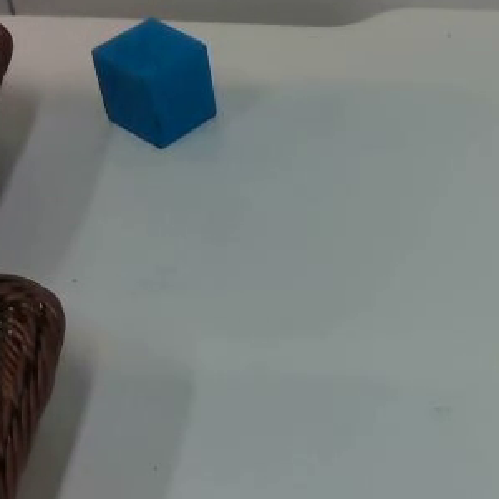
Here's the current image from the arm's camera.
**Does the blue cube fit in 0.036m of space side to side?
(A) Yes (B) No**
B

